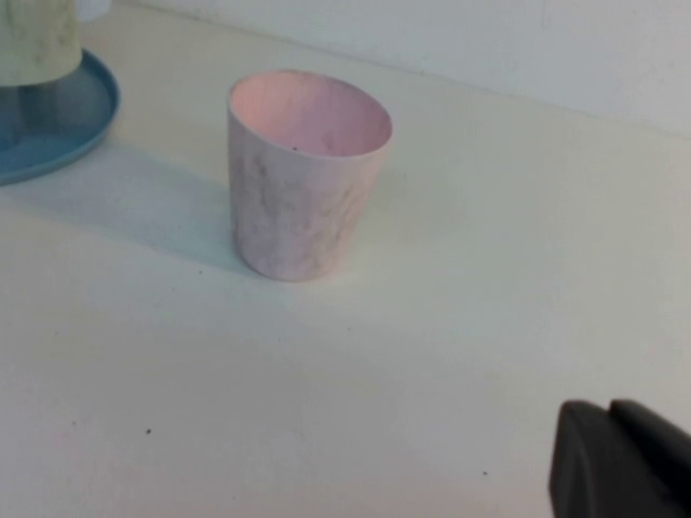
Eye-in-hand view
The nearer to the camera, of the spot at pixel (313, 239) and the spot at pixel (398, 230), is the spot at pixel (313, 239).
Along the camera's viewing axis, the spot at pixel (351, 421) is 295 mm out.
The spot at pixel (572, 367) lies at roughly 357 mm from the camera.
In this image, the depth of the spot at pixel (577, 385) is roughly 348 mm.
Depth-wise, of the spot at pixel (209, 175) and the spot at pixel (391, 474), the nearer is the spot at pixel (391, 474).
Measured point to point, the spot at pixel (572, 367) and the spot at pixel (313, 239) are 160 mm apart.
